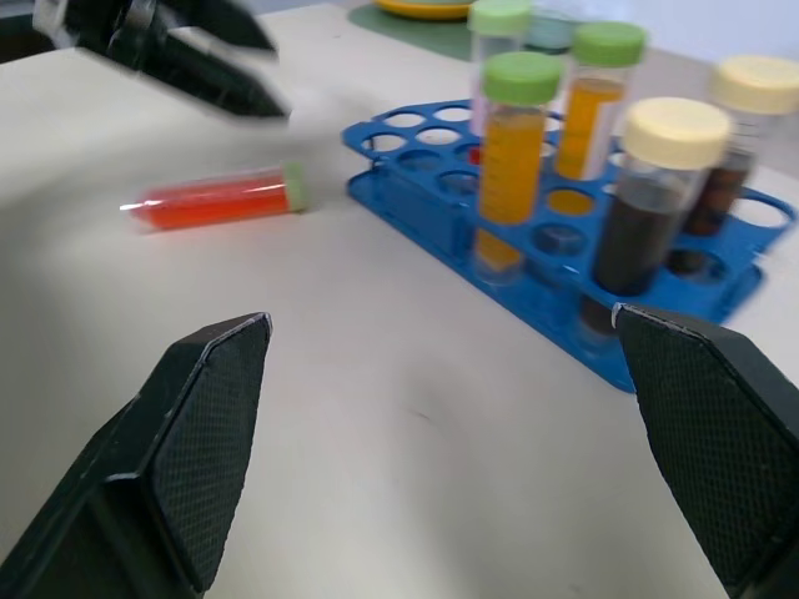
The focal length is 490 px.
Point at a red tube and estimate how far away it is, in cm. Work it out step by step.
Position in the image: (214, 199)
Edge pixels: (136, 217), (301, 186)
Size in pixels = sqrt((301 - 136)**2 + (217 - 186)**2) = 168 px
Physical size ~ 10.6 cm
Distance from the camera = focal length * physical size / size in pixels = 490 * 10.6 / 168 = 30.9 cm
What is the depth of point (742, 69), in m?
0.20
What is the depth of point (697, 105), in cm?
17.3
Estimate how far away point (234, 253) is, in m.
0.30
